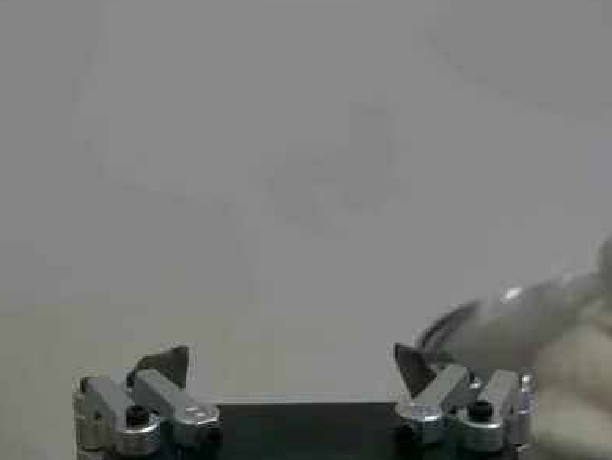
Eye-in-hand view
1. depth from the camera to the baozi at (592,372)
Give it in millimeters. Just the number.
362
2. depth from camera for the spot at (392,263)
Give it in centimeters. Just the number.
62.6
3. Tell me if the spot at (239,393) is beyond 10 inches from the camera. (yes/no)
Yes
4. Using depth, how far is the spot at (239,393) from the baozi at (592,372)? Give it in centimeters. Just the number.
38.1
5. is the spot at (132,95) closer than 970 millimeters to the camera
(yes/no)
Yes
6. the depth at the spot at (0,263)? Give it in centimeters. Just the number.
56.1
